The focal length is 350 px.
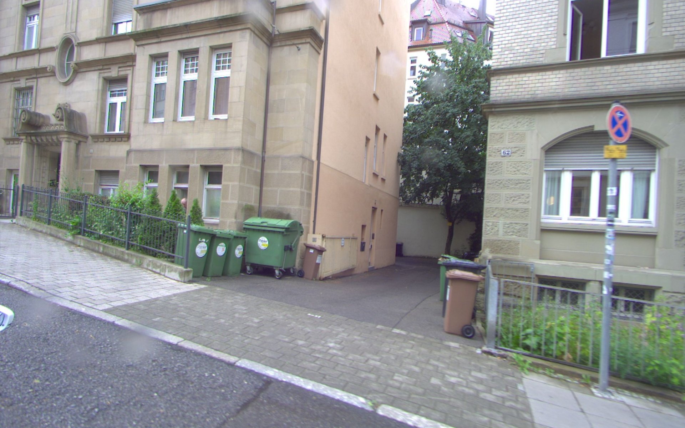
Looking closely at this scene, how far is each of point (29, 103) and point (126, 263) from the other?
11.7m

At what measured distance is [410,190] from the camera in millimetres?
26238

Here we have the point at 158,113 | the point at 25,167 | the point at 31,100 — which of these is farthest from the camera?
the point at 31,100

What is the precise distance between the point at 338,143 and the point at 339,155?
1.24 ft

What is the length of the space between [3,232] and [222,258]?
672 cm

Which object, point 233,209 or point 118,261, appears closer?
point 118,261

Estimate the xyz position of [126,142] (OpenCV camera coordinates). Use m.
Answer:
(-7.40, -2.65, 11.98)

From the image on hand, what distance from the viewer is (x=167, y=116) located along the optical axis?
10.1 metres

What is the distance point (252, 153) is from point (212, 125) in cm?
130

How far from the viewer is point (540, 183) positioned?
7.58 m

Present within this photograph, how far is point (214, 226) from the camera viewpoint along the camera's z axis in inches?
367

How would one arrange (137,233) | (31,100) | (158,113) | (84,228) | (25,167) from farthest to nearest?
(31,100)
(25,167)
(158,113)
(84,228)
(137,233)

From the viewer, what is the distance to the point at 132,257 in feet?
24.6

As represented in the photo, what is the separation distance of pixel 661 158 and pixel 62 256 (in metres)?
12.4

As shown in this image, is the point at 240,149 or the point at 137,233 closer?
the point at 137,233

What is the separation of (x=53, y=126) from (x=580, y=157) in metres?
16.9

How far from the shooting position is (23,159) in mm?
12884

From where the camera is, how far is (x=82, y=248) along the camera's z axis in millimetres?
8580

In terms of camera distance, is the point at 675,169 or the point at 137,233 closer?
the point at 675,169

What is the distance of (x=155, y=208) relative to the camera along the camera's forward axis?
7.78 metres

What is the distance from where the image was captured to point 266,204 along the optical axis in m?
9.94

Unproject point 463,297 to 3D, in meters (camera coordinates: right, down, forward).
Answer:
(1.79, 1.06, 5.24)

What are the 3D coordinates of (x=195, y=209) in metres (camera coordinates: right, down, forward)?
(-3.53, -0.33, 8.38)
